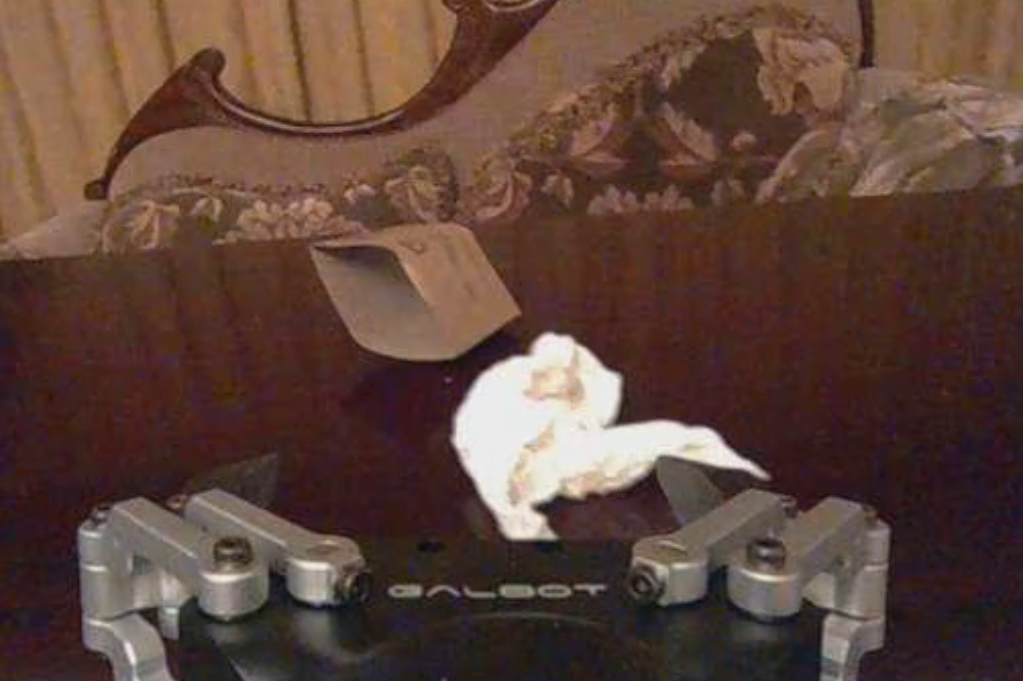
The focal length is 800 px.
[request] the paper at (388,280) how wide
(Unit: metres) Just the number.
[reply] 0.078
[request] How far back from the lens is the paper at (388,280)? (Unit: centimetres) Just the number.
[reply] 41.6
